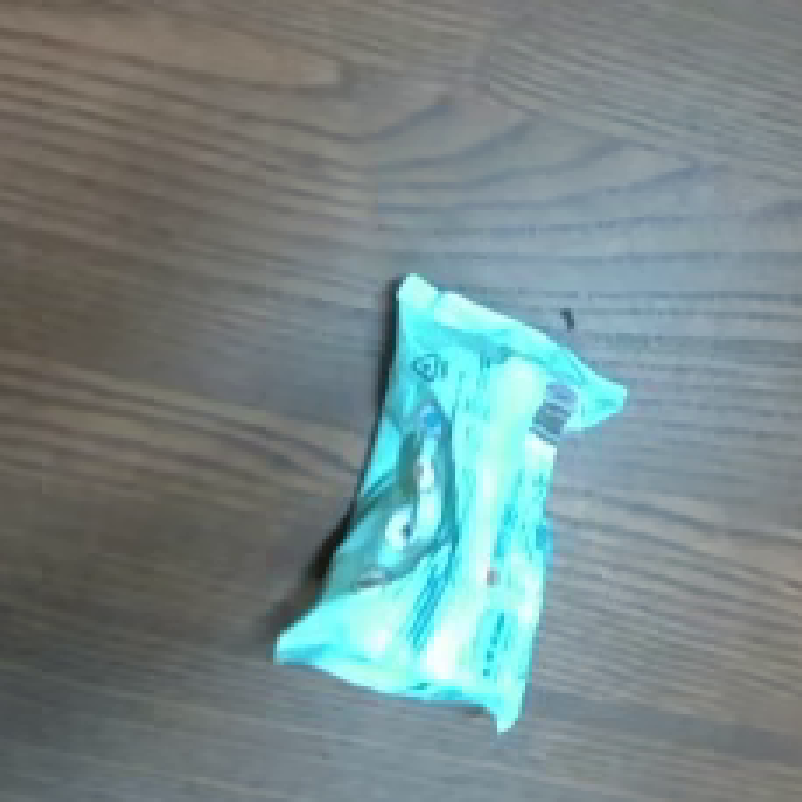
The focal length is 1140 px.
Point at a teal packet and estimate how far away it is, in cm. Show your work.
Pixel: (415, 632)
Opposite edges: (393, 693), (520, 322)
Size in pixels = sqrt((520 - 393)**2 + (693 - 322)**2) = 392 px
Actual size ~ 12.5 cm
Depth = focal length * actual size / size in pixels = 1140 * 12.5 / 392 = 36.4 cm
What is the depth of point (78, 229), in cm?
37.2
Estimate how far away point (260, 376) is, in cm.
37.8
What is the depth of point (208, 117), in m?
0.382
